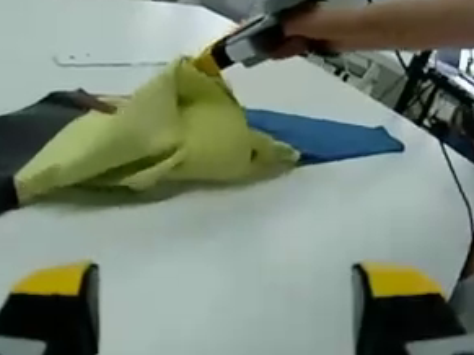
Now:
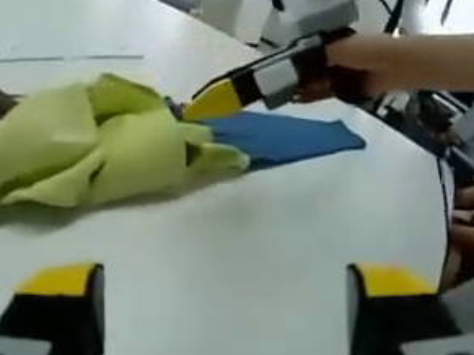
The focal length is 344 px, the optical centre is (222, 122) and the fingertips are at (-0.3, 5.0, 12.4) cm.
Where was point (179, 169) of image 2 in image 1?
[243, 162]
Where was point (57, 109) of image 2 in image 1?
[143, 107]
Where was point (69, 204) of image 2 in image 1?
[151, 185]
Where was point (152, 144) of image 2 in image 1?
[225, 140]
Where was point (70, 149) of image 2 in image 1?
[156, 140]
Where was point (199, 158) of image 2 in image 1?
[260, 155]
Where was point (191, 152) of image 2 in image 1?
[255, 153]
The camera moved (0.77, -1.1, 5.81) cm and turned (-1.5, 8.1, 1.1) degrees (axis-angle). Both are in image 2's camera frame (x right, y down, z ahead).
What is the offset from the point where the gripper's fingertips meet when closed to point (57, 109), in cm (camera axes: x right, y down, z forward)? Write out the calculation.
Same point in image 1: (143, 107)
Lens distortion: too large to triangulate
Estimated depth ≈ 25.3 cm
Right of the camera ≈ -13.2 cm
Down from the camera ≈ -1.0 cm
From the fingertips = (right, down, depth) - fingertips = (-13.2, -1.0, 25.3) - (-0.3, 5.0, 12.4) = (-12.9, -6.0, 12.9) cm
If I closed now, would that point be between the fingertips? no
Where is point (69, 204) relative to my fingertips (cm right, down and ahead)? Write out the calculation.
Same point in image 1: (151, 185)
Lens distortion: too large to triangulate
Estimated depth ≈ 22.4 cm
Right of the camera ≈ -11.0 cm
Down from the camera ≈ 5.9 cm
From the fingertips = (right, down, depth) - fingertips = (-11.0, 5.9, 22.4) - (-0.3, 5.0, 12.4) = (-10.7, 0.9, 10.0) cm
If I closed now, would that point be between the fingertips? no
